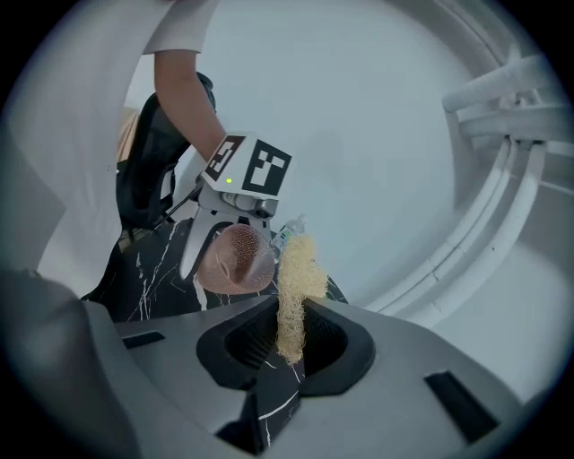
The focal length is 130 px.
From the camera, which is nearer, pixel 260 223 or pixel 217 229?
pixel 217 229

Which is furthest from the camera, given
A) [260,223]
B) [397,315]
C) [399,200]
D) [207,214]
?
[399,200]

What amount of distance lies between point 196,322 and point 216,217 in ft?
0.38

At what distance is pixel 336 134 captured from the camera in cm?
58.7

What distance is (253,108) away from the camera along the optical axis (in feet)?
1.95

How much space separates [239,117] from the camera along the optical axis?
2.039ft

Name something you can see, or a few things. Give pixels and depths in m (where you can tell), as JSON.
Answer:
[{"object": "cup", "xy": [236, 261]}, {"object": "pale loofah sponge", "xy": [295, 281], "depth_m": 0.097}]

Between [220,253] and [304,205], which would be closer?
[220,253]

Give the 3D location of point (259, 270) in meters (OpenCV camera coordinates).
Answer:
(-0.037, 0.052, 0.167)

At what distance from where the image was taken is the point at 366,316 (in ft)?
0.21

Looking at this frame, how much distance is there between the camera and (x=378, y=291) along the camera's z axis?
0.85 m

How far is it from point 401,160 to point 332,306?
0.86m

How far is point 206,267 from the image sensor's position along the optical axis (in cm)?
14.4

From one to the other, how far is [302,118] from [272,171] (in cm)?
68.4

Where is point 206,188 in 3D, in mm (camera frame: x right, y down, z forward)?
(-88, -44, 129)

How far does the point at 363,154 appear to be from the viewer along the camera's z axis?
1.954 feet

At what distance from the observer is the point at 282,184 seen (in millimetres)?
155

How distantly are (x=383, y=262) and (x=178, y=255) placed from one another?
103.1 cm
